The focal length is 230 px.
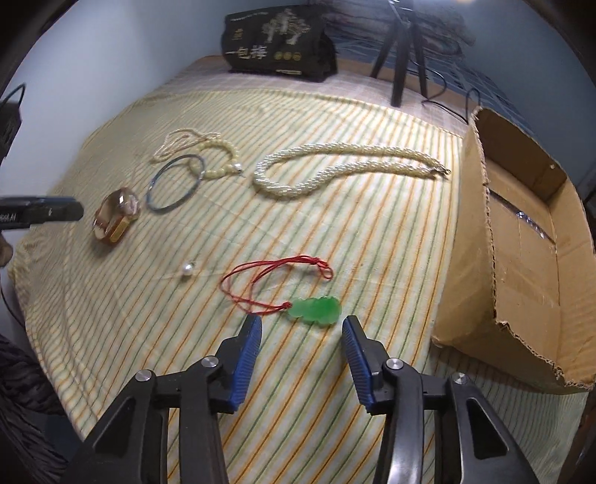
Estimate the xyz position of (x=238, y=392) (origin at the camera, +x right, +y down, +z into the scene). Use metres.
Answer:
(-0.022, 0.047, 0.068)

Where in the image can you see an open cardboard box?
(522, 260)

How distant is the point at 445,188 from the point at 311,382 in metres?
0.192

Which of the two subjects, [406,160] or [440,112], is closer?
[406,160]

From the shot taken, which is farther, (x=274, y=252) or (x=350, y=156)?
(x=350, y=156)

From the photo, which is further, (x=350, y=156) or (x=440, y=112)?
(x=440, y=112)

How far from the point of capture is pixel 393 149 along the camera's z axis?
0.191 meters

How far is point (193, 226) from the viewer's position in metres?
0.166

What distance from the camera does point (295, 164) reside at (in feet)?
0.619

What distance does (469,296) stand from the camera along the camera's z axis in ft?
0.277

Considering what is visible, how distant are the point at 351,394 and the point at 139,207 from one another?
238 millimetres

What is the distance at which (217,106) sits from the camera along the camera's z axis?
25.8 cm

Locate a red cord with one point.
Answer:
[238, 269]

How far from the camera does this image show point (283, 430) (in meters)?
0.102

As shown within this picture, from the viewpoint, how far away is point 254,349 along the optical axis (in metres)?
0.104

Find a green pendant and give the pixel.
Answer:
(317, 311)

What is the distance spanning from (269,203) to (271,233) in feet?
0.089

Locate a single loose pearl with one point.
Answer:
(187, 266)

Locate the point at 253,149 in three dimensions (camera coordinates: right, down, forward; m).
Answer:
(-0.046, -0.106, 0.203)

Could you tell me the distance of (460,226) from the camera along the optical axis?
0.439 feet

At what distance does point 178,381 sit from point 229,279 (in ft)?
0.275
